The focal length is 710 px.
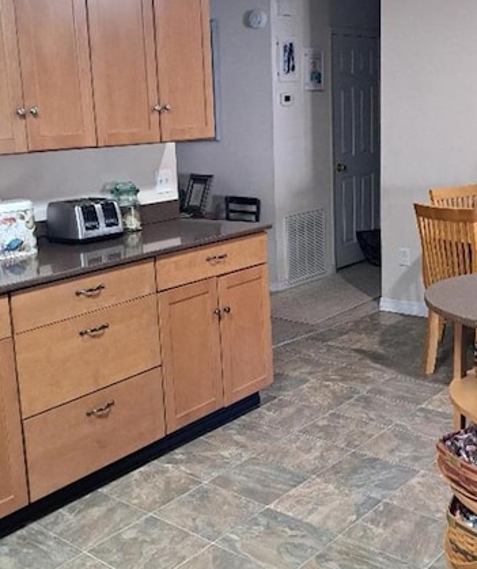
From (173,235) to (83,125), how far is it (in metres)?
0.62

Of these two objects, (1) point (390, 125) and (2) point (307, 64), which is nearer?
(1) point (390, 125)

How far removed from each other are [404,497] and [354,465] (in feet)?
0.95

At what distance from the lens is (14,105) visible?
260cm

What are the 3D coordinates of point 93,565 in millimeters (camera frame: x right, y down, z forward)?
(-453, 873, 2254)

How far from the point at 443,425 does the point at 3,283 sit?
1952 millimetres

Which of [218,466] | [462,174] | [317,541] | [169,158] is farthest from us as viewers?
[462,174]

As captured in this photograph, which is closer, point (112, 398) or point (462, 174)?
point (112, 398)

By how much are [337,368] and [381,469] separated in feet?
3.66

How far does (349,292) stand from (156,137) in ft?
8.88

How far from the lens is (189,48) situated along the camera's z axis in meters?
3.24

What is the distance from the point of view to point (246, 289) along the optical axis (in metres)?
3.24

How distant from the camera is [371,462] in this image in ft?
9.31

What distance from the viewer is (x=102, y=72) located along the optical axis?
9.47ft

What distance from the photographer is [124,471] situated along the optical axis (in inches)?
111

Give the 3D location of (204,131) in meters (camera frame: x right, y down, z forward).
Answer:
(-0.16, -0.74, 3.37)

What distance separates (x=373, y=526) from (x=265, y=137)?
350 cm

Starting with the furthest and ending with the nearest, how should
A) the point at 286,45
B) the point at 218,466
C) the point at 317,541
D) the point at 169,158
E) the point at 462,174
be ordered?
the point at 286,45, the point at 462,174, the point at 169,158, the point at 218,466, the point at 317,541

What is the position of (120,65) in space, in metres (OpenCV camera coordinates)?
(-0.50, -0.92, 2.95)

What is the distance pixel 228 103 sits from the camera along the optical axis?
547 centimetres

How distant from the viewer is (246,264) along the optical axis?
10.6 ft

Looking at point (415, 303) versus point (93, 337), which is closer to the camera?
point (93, 337)

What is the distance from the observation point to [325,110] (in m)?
5.78
